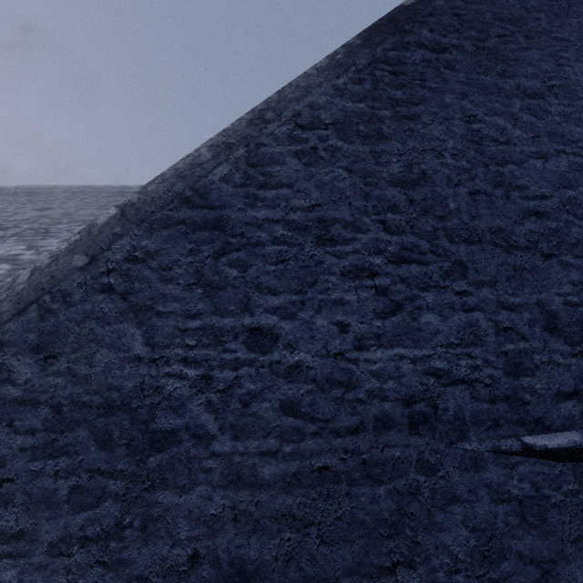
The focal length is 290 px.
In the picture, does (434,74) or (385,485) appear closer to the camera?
(385,485)

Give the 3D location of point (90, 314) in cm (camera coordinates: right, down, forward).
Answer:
(-136, 16, 197)

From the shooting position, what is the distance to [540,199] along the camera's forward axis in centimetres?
250

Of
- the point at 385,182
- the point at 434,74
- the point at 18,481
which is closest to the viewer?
the point at 18,481

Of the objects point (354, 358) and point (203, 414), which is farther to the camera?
point (354, 358)

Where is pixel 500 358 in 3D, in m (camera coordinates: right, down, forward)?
(1.55, 0.50, 2.16)

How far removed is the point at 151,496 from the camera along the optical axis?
1784 mm

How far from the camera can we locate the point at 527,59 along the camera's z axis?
2844 mm

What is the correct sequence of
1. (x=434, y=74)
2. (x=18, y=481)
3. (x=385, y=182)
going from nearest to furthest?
(x=18, y=481), (x=385, y=182), (x=434, y=74)

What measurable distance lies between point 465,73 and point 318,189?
193cm

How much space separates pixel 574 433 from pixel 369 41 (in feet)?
12.0

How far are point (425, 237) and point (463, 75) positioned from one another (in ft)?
5.67

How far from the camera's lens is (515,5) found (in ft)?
9.83

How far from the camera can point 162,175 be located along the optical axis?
91.7 inches

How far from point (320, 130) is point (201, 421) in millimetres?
2412

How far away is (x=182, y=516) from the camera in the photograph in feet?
5.83

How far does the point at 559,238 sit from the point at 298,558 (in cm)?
309

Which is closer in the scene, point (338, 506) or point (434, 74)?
point (338, 506)

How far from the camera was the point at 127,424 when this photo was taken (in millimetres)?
1852

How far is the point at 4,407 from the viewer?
1.81 meters

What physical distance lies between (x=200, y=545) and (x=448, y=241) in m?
2.70

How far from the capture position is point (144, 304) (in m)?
2.02

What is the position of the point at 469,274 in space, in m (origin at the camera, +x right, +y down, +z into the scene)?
(1.39, -0.13, 2.28)
